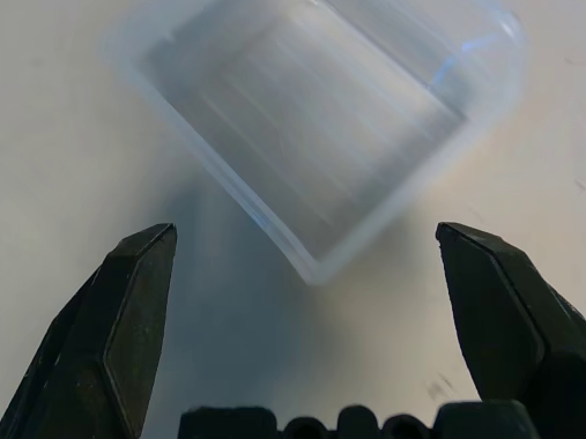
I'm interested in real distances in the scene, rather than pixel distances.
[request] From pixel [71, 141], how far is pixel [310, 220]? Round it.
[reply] Roughly 11 centimetres
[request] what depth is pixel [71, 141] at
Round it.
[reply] Roughly 19 centimetres
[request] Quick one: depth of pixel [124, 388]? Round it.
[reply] Roughly 8 centimetres
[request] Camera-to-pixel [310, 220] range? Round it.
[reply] Roughly 17 centimetres
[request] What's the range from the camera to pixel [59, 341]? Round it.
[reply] Roughly 8 centimetres
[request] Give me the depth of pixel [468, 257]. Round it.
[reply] Roughly 11 centimetres
